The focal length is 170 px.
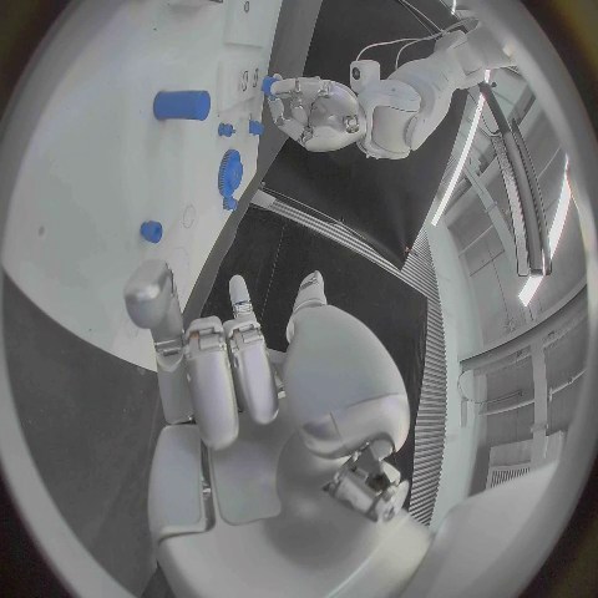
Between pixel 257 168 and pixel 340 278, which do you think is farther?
pixel 340 278

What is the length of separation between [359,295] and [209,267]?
835mm

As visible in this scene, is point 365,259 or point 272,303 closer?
point 272,303

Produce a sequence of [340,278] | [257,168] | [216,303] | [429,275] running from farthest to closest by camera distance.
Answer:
[429,275] → [340,278] → [216,303] → [257,168]

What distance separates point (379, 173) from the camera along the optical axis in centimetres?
84.7

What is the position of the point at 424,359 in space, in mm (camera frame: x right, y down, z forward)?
(893, 331, 910)

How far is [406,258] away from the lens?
43.64 inches

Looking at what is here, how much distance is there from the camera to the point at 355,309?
0.894 meters

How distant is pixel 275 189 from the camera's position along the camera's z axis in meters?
1.008

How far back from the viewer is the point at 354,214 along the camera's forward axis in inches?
40.28

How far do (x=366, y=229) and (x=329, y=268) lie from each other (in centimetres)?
41.1

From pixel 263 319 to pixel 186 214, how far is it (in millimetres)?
635

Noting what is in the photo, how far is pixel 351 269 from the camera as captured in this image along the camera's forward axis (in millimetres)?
965

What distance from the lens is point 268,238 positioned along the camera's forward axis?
87.7 cm

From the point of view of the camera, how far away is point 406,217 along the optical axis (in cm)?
95.4

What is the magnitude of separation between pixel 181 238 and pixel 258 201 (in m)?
0.944

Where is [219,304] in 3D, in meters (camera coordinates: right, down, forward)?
(-0.342, 0.022, 0.746)

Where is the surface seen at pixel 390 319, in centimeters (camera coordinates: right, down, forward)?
(59.6, 10.2, 92.3)

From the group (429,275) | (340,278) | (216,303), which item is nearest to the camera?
(216,303)

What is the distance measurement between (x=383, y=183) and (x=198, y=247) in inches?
43.10

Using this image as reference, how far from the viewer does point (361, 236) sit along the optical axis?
1091 millimetres

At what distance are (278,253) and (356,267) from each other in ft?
1.580

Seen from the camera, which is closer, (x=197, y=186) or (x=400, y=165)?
(x=197, y=186)
